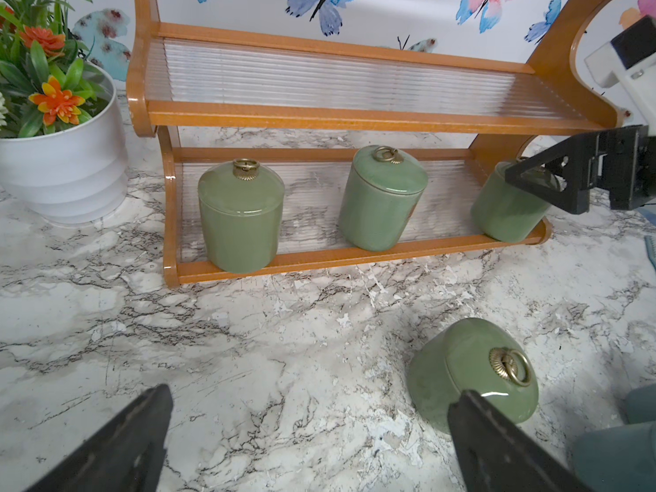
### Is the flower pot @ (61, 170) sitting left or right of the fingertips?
Left

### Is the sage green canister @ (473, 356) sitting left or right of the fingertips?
Right

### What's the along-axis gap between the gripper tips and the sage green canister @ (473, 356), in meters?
0.099 meters

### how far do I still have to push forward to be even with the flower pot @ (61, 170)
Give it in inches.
7.4 inches

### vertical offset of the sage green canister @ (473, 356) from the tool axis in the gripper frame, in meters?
Down: 0.093 meters

